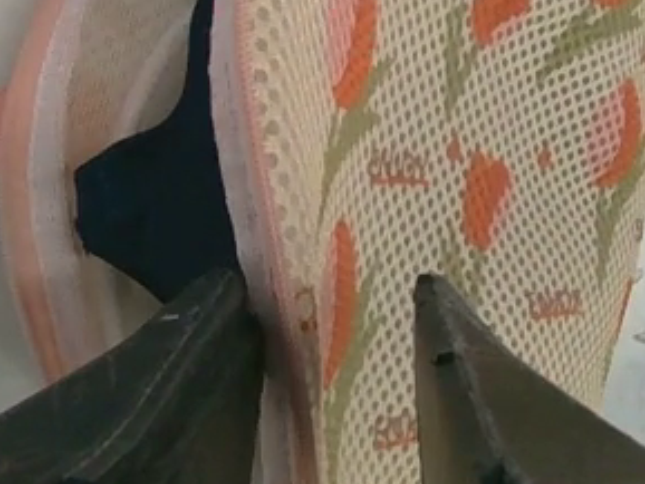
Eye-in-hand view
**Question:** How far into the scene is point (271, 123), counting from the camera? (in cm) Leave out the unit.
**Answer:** 13.9

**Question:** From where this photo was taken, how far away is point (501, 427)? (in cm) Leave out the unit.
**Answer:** 8.5

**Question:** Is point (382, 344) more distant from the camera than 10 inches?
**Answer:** No

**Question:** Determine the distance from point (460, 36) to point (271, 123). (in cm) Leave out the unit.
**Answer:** 7.9

